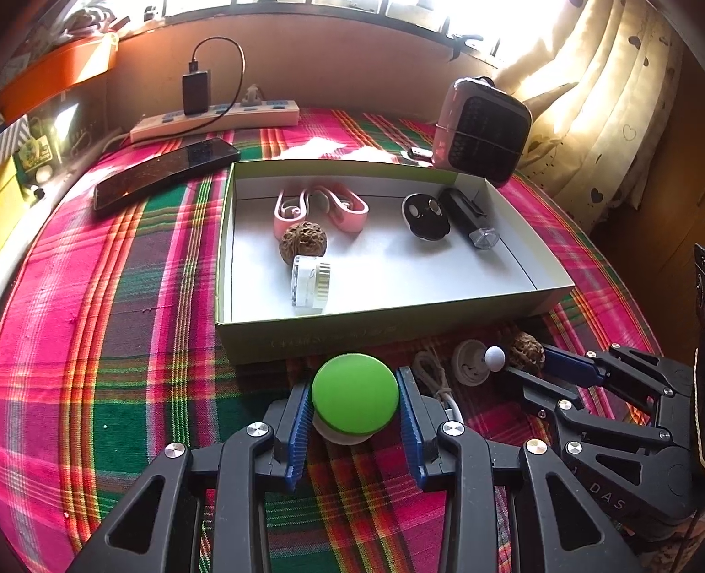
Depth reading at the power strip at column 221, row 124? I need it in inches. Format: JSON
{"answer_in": 12.4}
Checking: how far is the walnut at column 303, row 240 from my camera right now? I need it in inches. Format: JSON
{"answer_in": 6.2}
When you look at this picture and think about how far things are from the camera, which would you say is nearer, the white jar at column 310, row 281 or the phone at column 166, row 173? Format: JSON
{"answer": "white jar"}
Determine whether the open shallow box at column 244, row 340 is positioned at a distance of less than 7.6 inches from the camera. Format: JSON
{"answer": true}
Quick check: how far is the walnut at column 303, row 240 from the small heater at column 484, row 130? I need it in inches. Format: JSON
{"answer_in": 10.4}
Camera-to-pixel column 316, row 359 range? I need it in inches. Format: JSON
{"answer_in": 5.4}
